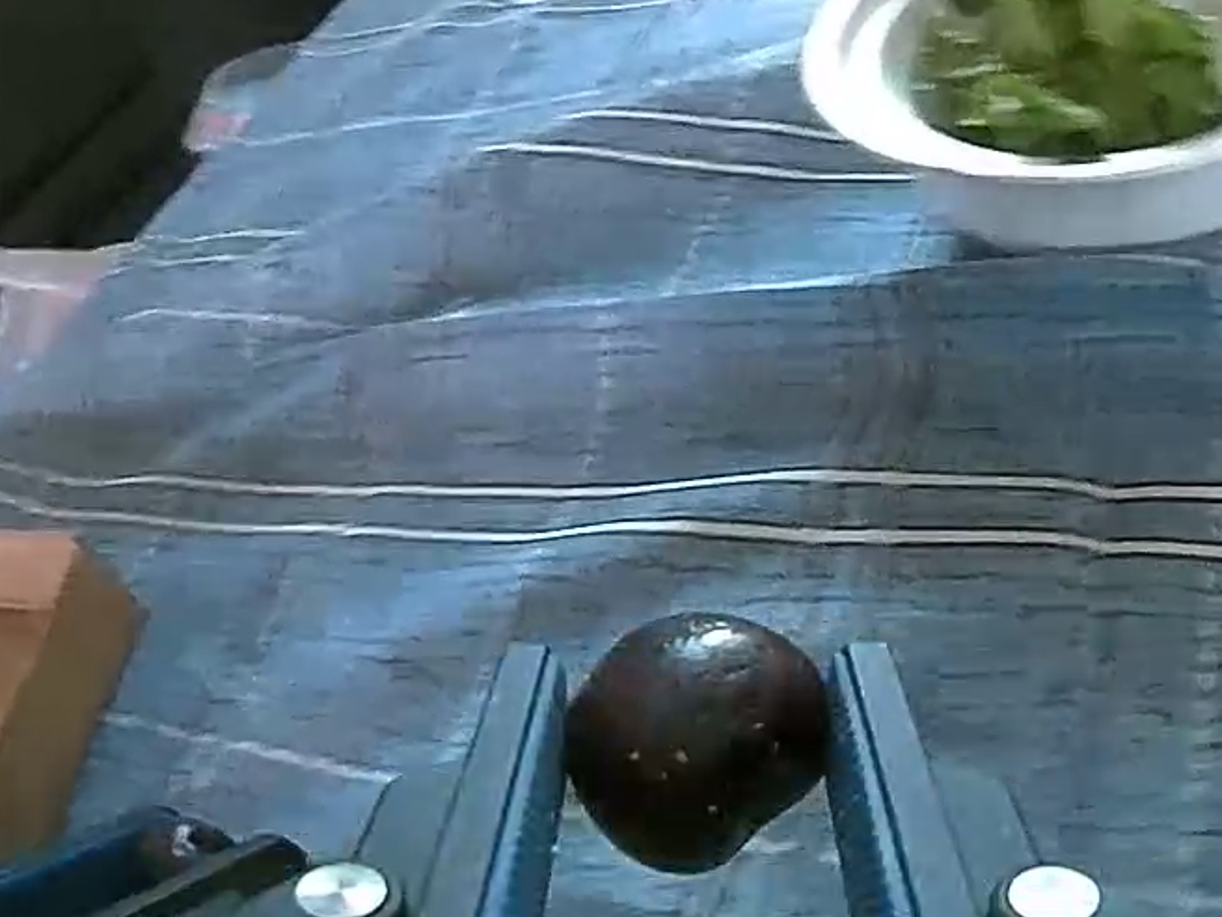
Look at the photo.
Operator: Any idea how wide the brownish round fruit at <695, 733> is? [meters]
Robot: Just about 0.029 meters.
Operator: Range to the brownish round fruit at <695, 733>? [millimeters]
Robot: Approximately 116 millimeters.
